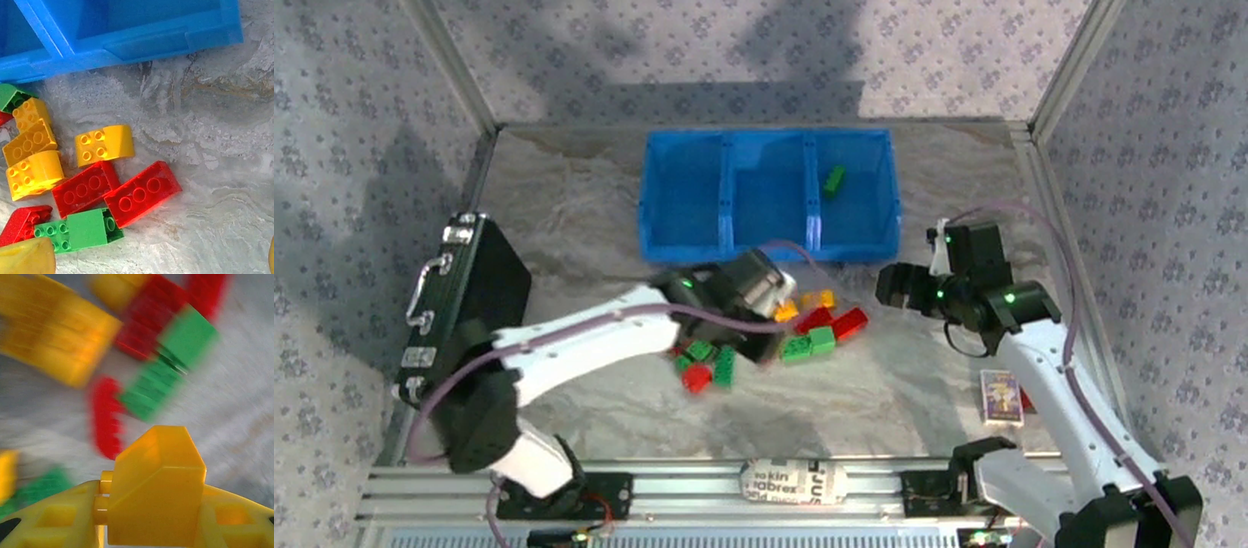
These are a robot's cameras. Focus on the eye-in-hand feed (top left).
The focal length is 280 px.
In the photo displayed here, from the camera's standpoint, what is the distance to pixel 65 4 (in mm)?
243

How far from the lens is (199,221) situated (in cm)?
23.6

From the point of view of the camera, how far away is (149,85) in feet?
0.906

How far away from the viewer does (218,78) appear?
24.7 cm

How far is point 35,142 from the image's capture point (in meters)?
0.302

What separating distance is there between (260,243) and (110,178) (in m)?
0.141

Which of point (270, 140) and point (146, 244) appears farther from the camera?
point (146, 244)

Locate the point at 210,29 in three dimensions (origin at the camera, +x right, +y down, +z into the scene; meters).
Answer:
(0.054, -0.079, 0.199)

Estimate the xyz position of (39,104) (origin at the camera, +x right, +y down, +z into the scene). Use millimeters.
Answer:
(-109, -36, 319)

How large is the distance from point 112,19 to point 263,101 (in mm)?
181

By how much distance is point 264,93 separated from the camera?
22.8 cm

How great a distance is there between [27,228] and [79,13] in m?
0.215

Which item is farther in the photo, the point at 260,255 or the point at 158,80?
the point at 158,80

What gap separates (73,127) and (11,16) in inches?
7.26

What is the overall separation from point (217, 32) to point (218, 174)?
0.379ft

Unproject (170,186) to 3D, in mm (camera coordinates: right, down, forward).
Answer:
(28, 42, 231)

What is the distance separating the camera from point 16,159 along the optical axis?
31.0 centimetres

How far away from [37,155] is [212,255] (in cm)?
18.7

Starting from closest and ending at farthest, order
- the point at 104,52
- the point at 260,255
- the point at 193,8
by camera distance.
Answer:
the point at 260,255 → the point at 104,52 → the point at 193,8

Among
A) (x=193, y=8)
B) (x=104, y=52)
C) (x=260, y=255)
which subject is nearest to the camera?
(x=260, y=255)

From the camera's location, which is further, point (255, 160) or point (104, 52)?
point (104, 52)

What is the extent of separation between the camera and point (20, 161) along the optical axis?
30.8cm

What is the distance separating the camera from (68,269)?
11.30 inches
